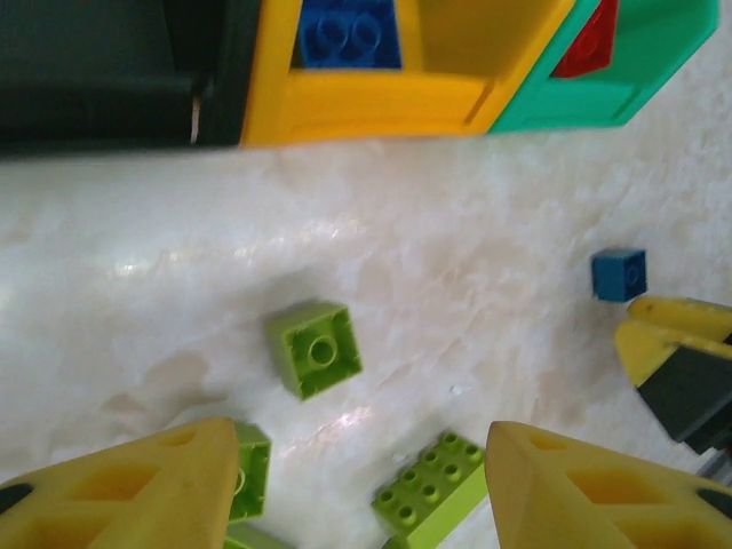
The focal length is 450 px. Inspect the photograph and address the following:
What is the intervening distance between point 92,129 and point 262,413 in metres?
0.130

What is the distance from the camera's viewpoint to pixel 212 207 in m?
0.182

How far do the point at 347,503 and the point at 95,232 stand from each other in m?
0.173

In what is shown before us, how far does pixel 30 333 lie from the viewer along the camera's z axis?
15.4 cm

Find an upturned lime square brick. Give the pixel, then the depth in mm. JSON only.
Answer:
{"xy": [317, 347], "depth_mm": 195}

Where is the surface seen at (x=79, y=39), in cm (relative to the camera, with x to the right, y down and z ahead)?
(-9.5, -8.1, 15.1)

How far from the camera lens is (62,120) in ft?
0.401

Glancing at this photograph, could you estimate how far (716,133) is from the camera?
0.407 m

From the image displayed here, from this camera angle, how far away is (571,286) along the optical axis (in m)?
0.312

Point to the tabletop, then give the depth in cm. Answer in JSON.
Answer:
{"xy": [480, 229], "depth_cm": 26.1}

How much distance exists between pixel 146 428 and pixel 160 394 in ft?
0.046

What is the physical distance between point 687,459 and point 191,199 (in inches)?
20.10

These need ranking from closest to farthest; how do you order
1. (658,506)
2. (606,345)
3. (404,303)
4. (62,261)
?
(658,506) < (62,261) < (404,303) < (606,345)

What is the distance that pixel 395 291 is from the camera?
0.233 metres

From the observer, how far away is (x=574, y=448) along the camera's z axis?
0.253 feet

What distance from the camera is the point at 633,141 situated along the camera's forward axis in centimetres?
33.7

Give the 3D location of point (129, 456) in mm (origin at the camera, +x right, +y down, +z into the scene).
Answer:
(-38, 29, 73)

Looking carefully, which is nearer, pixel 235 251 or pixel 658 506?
pixel 658 506

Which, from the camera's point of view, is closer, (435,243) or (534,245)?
(435,243)
